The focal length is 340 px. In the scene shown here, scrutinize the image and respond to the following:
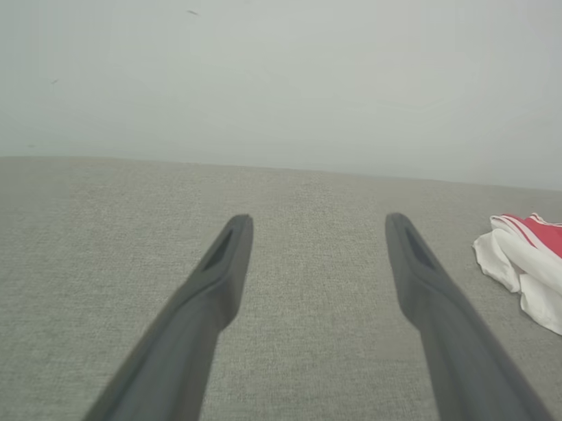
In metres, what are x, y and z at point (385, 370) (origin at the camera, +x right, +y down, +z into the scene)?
(0.064, 0.099, 0.202)

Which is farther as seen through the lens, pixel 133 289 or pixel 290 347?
pixel 133 289

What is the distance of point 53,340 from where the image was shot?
0.702 ft

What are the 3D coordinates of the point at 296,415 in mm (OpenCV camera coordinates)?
(8, 110, 182)

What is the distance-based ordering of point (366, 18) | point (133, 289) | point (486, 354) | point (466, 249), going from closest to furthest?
point (486, 354) → point (133, 289) → point (466, 249) → point (366, 18)

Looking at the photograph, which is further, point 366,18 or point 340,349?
point 366,18

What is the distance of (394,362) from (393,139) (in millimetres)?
468

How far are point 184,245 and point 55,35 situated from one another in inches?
16.80

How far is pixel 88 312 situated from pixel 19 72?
483 millimetres

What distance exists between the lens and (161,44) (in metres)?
0.512

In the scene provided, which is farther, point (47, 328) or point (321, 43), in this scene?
point (321, 43)

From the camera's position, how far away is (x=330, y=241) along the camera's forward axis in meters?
0.303

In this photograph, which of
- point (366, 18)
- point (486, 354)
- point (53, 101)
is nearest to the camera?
point (486, 354)

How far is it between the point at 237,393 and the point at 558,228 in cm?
34.4

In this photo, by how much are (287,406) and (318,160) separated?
0.475 metres

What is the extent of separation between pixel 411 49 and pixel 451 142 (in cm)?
19.6

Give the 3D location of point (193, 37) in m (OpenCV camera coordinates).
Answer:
(-0.128, -0.255, 0.506)

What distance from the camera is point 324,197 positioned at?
1.232 feet

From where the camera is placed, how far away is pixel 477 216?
1.188 ft

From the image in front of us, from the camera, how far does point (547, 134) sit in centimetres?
58.8

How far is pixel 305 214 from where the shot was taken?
0.342m

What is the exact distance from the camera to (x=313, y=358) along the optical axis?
0.208 meters

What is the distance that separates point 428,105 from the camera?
1.833 ft
